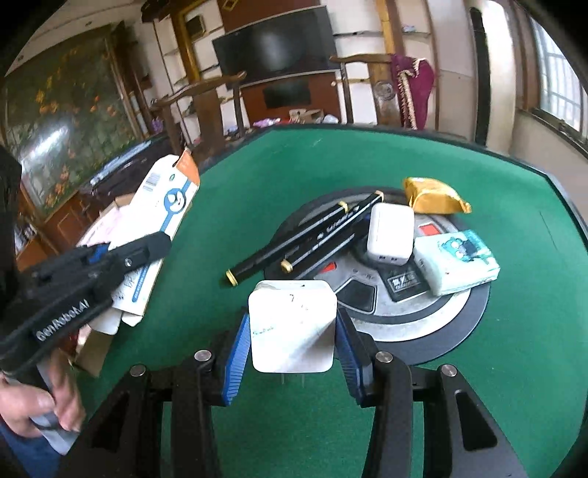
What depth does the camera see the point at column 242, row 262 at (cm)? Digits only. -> 21.4
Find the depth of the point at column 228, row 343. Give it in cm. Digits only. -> 8.4
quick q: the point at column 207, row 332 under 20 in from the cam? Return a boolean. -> true
